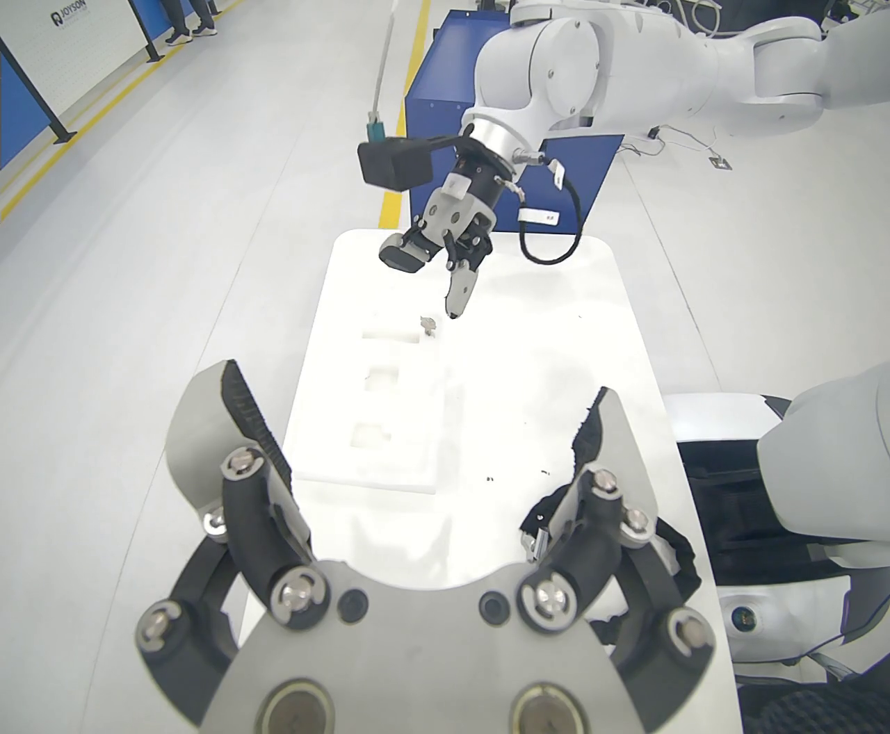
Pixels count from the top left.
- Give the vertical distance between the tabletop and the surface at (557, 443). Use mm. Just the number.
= 0
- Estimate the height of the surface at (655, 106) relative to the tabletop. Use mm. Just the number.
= 341
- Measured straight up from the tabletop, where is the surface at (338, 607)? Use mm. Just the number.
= 410
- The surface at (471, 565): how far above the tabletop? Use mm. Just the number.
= 0
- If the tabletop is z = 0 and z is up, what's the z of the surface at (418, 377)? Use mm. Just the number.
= 27
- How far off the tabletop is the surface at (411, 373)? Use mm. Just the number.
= 27
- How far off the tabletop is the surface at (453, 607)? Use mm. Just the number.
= 411
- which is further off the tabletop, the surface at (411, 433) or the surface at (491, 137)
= surface at (491, 137)
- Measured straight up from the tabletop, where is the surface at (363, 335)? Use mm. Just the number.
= 25
